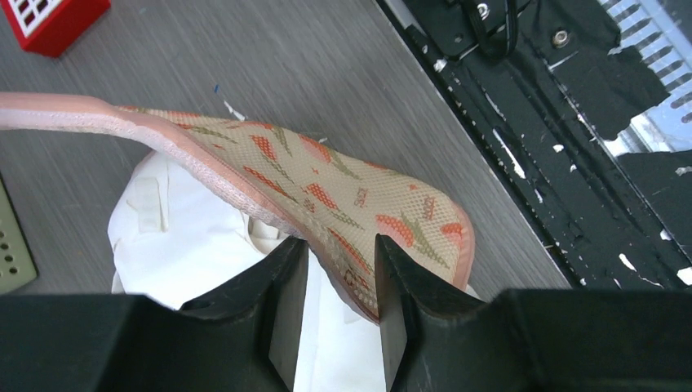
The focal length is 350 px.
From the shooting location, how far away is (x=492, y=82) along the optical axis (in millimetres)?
250

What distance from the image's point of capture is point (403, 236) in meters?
0.234

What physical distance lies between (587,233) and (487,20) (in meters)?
0.162

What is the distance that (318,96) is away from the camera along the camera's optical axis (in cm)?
29.3

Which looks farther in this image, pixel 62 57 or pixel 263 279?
pixel 62 57

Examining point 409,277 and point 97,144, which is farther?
point 97,144

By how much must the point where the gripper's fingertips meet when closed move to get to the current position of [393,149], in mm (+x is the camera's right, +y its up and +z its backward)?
(40, 56, -128)

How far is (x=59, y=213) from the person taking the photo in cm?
40.2

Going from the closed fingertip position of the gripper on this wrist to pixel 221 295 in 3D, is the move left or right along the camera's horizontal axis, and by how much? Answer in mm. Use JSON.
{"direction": "left", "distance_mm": 26}

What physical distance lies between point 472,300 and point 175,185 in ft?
0.923

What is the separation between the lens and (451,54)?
0.821 ft

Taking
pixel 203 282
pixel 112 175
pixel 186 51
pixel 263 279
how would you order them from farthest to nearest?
pixel 112 175
pixel 186 51
pixel 203 282
pixel 263 279

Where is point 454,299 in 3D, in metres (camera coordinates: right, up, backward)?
(0.024, -0.022, -0.078)

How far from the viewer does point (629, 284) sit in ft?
0.776

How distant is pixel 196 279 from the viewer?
0.295 m

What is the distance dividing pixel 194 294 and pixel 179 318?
0.283 m

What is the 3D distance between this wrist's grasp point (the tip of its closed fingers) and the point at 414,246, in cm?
9.8

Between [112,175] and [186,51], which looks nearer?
[186,51]

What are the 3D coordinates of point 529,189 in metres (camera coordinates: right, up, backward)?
(0.131, 0.007, -0.251)

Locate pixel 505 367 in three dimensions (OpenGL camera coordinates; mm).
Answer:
(17, -18, -37)

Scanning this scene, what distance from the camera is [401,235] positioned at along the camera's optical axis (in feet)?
0.767

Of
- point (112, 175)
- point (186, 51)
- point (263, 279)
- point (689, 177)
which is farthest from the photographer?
point (112, 175)

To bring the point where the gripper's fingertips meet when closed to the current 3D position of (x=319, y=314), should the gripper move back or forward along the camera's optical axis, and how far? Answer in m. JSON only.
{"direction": "forward", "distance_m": 0.129}

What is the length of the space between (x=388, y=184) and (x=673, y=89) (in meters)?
0.187

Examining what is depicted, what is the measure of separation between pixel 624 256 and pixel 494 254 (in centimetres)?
8.2

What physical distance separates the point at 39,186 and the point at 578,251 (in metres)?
0.549

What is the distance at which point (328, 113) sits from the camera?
0.956ft
